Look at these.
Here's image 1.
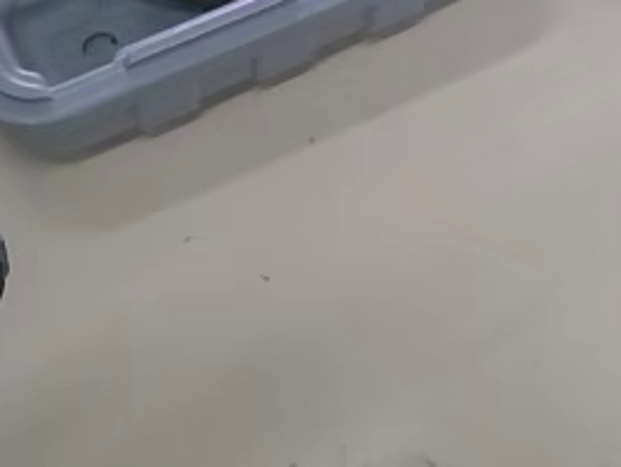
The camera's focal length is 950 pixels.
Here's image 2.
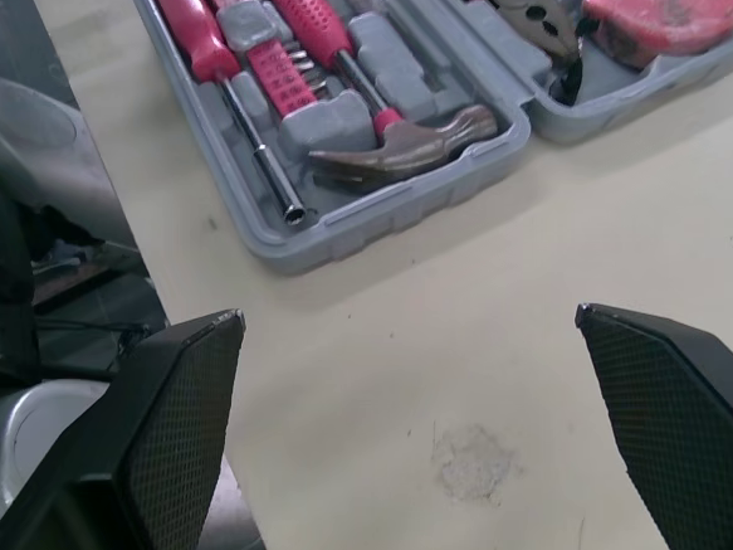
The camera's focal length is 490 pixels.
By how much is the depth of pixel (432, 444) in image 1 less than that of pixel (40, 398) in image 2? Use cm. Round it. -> 7 cm.
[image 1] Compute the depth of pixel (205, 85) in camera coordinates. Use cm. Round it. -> 18 cm.
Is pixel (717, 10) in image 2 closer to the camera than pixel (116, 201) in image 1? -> No.
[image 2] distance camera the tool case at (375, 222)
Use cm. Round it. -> 18 cm.
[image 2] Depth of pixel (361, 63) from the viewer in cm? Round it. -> 22 cm.
